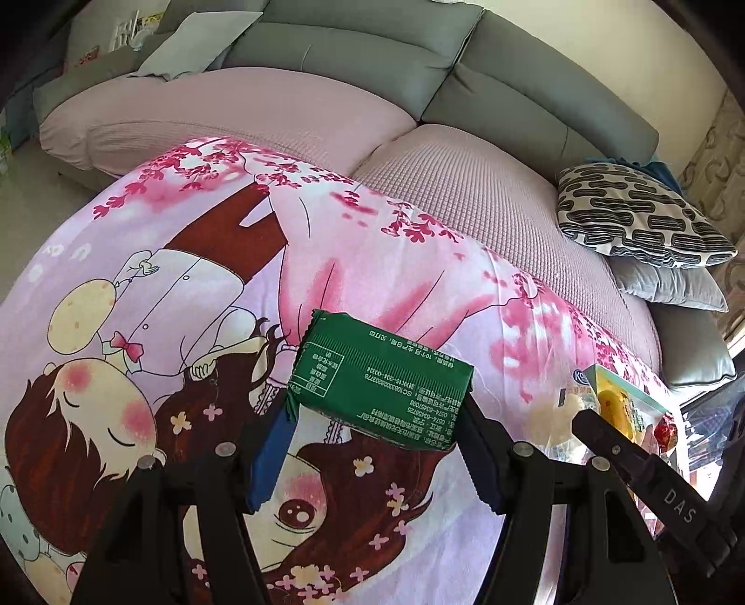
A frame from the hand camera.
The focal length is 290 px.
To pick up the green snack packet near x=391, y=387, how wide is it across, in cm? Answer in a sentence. The width of the green snack packet near x=391, y=387 is 4.0 centimetres.
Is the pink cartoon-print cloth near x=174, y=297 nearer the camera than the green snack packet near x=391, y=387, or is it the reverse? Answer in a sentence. From the camera's viewpoint, the closer of the pink cartoon-print cloth near x=174, y=297 and the green snack packet near x=391, y=387 is the green snack packet.
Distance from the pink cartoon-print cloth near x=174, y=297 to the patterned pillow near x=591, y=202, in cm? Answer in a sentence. The real-world distance between the patterned pillow near x=591, y=202 and the pink cartoon-print cloth near x=174, y=297 is approximately 61.3 centimetres.
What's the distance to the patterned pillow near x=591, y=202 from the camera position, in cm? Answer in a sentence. The patterned pillow near x=591, y=202 is at a depth of 37.8 centimetres.
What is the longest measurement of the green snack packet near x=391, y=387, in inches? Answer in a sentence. Physically, the green snack packet near x=391, y=387 is about 2.6 inches in length.
